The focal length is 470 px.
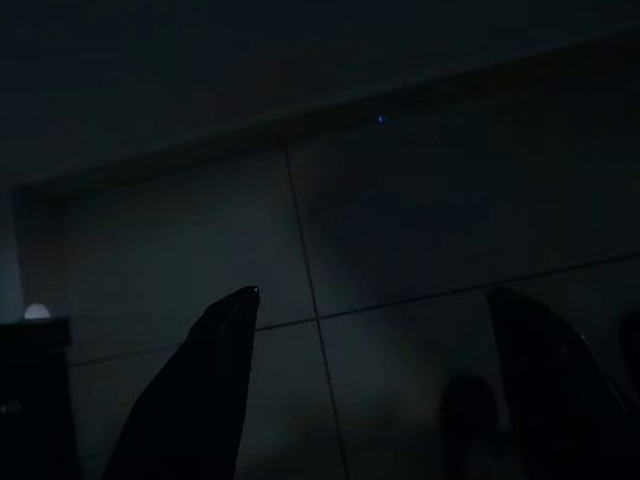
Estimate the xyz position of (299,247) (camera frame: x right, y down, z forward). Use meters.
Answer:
(-0.029, 0.010, 0.670)

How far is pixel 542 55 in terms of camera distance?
0.549 m

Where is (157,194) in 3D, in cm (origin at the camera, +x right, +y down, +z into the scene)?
(-25.5, -7.1, 74.5)

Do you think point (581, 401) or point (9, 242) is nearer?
point (581, 401)

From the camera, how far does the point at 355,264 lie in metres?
0.651

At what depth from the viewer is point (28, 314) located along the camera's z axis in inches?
25.99

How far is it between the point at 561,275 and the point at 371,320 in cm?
25.7

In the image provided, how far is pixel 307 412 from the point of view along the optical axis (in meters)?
0.642

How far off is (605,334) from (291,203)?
45.6 cm

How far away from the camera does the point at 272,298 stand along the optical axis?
0.669m

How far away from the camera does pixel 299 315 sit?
659 mm

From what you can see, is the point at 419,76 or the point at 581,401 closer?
the point at 581,401

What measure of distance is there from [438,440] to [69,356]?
55.9 centimetres

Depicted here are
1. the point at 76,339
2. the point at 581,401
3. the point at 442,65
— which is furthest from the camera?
the point at 76,339

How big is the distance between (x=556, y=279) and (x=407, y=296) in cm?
19.7

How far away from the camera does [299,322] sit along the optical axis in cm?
65.7

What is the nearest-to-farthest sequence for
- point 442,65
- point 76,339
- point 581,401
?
point 581,401 → point 442,65 → point 76,339

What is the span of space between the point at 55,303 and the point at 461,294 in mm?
593

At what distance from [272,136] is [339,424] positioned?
0.408m

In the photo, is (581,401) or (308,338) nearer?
(581,401)

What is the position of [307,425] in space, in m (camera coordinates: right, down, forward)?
(-0.017, 0.256, 0.640)

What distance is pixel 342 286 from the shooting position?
0.651 meters

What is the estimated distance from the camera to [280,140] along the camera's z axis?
0.687 meters
